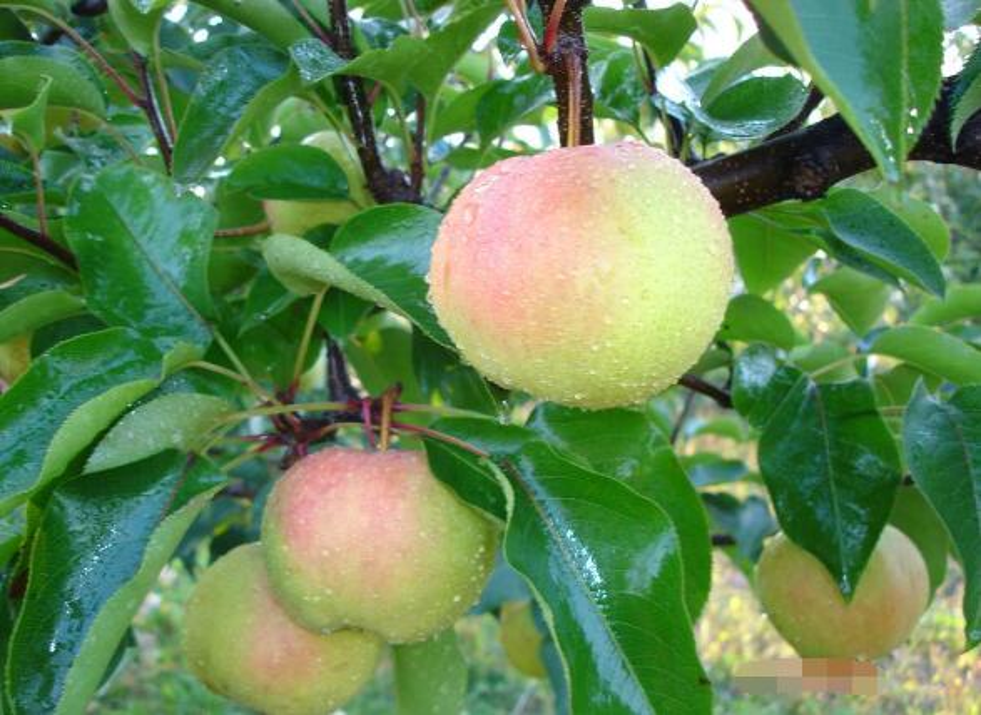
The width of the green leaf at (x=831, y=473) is 0.05 meters.
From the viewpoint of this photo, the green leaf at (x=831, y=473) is 0.56 meters away.
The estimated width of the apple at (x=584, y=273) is 0.07 meters.
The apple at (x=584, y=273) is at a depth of 0.40 meters.
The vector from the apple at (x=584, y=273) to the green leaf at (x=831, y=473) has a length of 0.20 meters.
